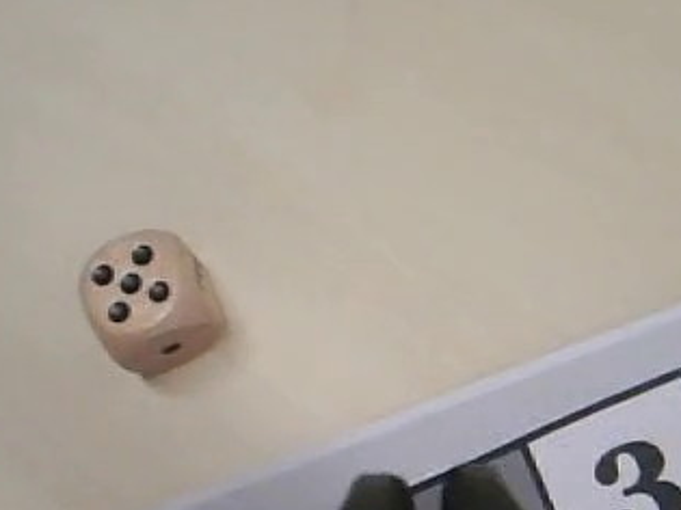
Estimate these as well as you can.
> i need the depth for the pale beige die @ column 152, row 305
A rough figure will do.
0.27 m
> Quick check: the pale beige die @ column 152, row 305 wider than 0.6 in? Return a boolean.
True
